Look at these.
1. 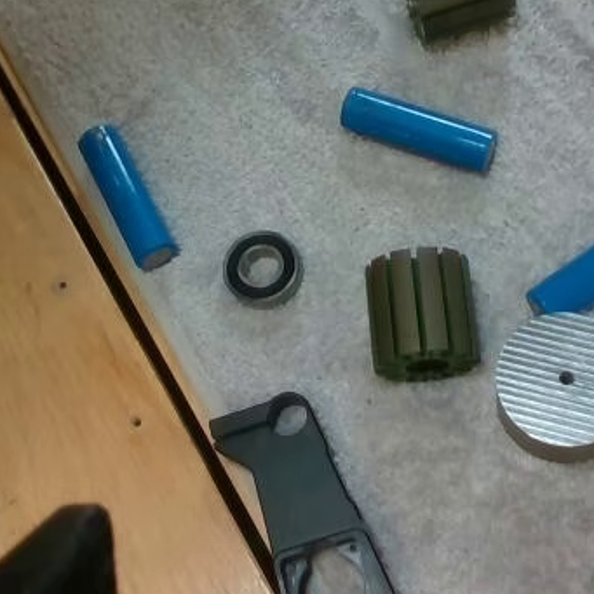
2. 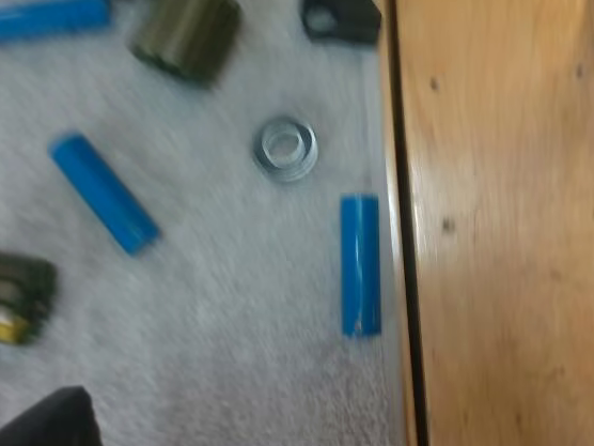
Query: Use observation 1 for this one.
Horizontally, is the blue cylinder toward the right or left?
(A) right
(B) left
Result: A
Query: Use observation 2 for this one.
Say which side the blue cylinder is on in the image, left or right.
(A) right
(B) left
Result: B
